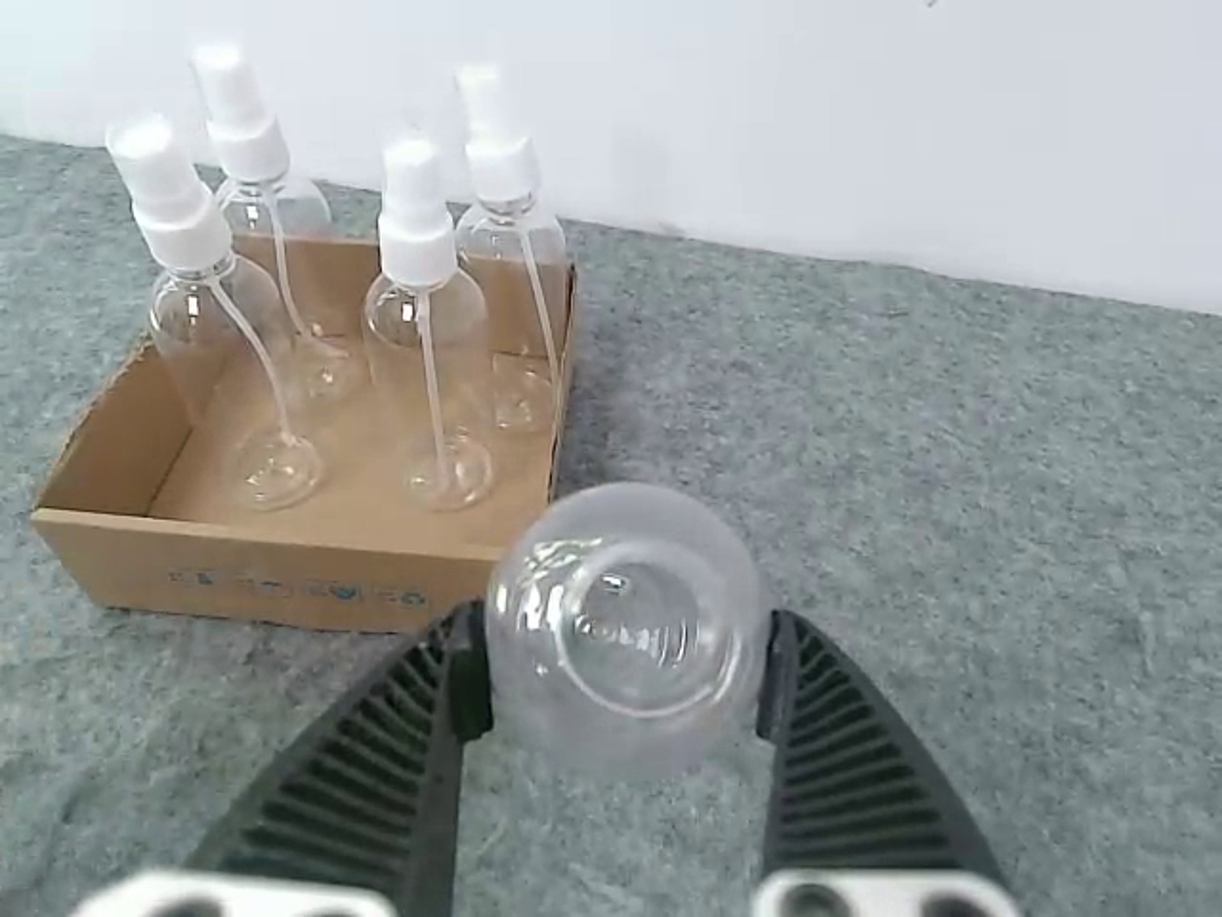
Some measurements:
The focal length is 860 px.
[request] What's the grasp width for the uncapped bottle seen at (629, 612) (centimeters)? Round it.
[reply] 4
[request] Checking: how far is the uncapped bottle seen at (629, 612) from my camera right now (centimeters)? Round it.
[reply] 13
